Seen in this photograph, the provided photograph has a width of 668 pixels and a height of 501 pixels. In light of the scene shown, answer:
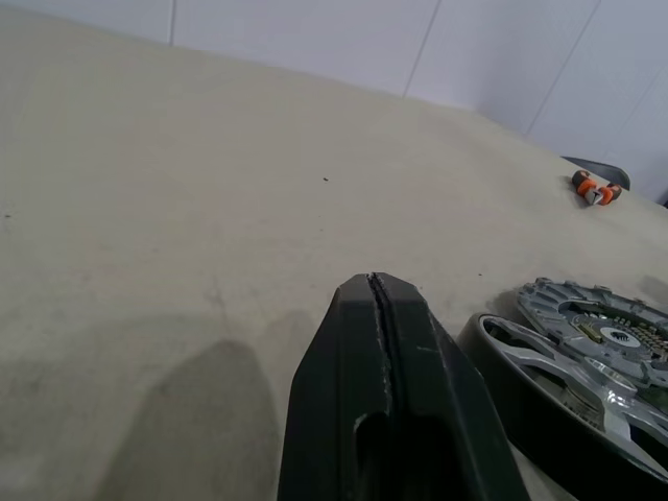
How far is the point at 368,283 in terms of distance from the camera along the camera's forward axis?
9.4 centimetres

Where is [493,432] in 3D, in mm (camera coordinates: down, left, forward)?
(27, -23, 59)

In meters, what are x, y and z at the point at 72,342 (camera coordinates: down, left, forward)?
(0.025, 0.070, 0.109)

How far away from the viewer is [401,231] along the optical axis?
23.0 cm

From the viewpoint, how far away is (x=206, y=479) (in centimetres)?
9.1

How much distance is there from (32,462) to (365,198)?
203 mm

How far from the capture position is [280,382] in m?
0.118

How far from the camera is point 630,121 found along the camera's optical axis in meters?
0.997

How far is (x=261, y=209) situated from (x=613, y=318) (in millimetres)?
179

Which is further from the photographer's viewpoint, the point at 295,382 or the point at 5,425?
the point at 5,425

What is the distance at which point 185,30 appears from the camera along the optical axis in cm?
49.6

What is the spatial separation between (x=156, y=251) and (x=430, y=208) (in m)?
0.181

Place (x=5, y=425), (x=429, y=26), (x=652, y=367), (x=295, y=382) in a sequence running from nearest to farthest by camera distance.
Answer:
1. (x=295, y=382)
2. (x=5, y=425)
3. (x=652, y=367)
4. (x=429, y=26)

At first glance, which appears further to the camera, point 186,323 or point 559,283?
point 559,283

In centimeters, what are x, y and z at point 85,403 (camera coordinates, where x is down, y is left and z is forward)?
(3.7, 6.0, 9.7)

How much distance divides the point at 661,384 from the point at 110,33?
1.745 ft

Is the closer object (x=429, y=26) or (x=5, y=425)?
(x=5, y=425)

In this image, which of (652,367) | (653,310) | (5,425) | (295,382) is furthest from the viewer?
(653,310)

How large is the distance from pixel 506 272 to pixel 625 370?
0.288 ft

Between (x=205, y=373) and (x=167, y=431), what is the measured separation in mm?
19

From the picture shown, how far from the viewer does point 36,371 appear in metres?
0.099

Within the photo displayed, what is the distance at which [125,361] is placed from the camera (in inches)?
4.29

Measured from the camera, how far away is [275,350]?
0.128 m
